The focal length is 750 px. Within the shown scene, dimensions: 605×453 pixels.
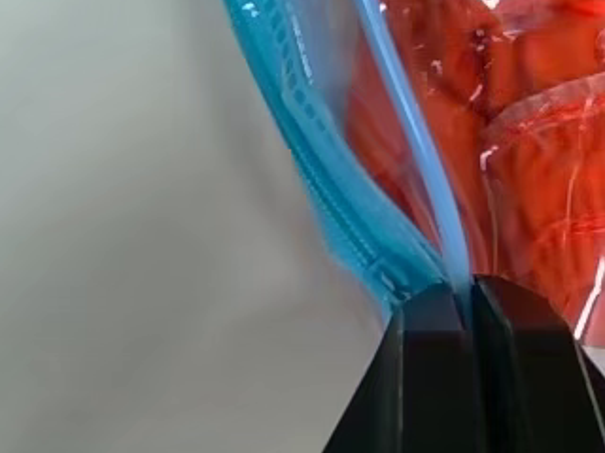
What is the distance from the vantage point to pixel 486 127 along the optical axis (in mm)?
111

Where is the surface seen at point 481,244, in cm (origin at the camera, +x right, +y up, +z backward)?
(2.7, -0.3, -11.0)

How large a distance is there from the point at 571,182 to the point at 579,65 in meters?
0.02

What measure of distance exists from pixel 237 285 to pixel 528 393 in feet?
0.28

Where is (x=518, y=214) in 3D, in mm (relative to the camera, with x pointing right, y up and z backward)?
(32, 2, -108)

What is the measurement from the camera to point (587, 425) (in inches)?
2.47

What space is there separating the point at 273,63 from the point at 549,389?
0.06 m

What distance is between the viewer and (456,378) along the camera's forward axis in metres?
0.07

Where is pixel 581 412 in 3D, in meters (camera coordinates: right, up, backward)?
(0.025, -0.017, -0.064)

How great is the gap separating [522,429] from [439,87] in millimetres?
64

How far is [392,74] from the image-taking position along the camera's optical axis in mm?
106

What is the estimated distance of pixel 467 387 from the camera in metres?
0.07

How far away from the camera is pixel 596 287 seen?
0.11 m

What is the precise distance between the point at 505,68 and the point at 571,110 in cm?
1.2

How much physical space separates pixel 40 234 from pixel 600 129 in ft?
0.34

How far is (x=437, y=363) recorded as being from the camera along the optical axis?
0.227 feet

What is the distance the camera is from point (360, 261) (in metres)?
0.10

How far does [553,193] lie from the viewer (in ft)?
0.35
